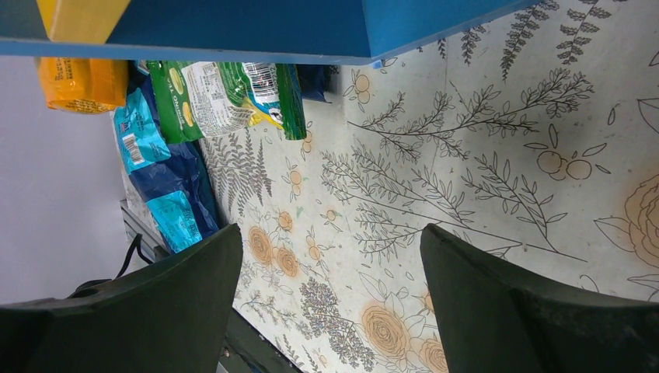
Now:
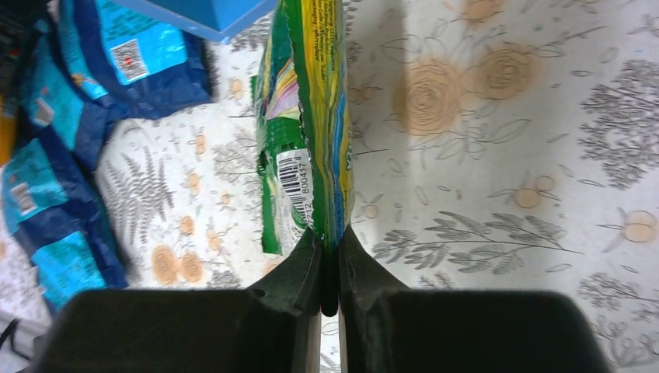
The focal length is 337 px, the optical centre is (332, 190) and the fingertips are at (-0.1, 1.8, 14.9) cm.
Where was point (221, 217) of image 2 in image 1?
[325, 232]
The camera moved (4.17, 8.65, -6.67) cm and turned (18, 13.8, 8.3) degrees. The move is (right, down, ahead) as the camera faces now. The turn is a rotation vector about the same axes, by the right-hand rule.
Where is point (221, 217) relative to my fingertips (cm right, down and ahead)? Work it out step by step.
Match in image 1: (325, 232)
Lens distortion: small
Corrected for the turn = (325, 232) rotated by (-18, -13.8, -8.3) degrees = (252, 359)
Shift in y = 359 - 217 = 142 px
Pixels from centre = 359 - 190 = 169 px
Depth = (focal length · move down - pixels from centre · move ahead) / shift = (337 · 8.65 - 169 · (-6.67)) / 142 = (2915.05 - (-1127.23)) / 142 = 4042.28 / 142 = 28.5 cm
Right of the camera = (x - centre x) · depth / focal length = (221 - 332) · 28.5 / 337 = -9.4 cm
Down from the camera = (y - centre y) · depth / focal length = (217 - 190) · 28.5 / 337 = 2.3 cm
Offset = (right, down, depth) - fingertips = (-9.4, 2.3, 28.5) - (-0.1, 1.8, 14.9) = (-9.3, 0.5, 13.6) cm
Between the fingers? no
